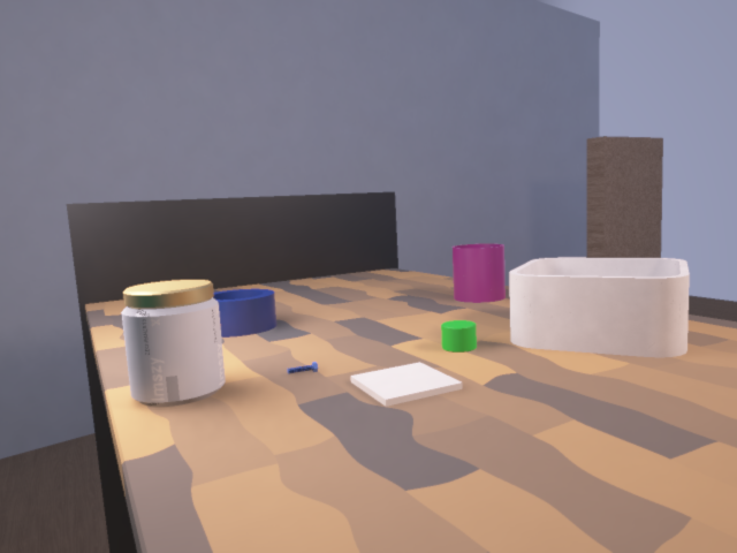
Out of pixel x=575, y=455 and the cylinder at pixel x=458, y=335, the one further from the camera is the cylinder at pixel x=458, y=335.
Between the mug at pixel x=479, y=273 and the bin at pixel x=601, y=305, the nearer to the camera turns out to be the bin.
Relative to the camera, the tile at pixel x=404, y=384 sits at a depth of 49.6 cm.
